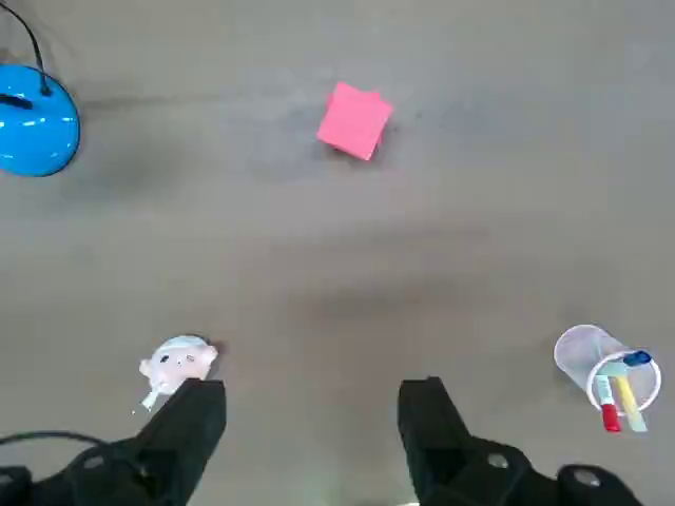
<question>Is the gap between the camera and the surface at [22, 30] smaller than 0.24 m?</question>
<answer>no</answer>
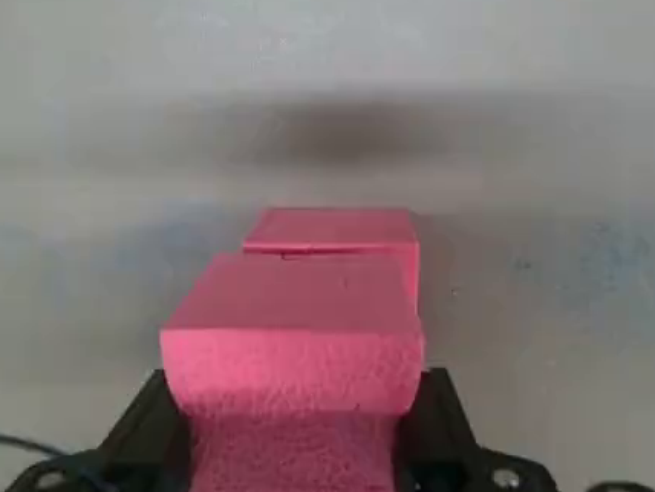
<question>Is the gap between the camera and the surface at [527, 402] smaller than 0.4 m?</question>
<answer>yes</answer>
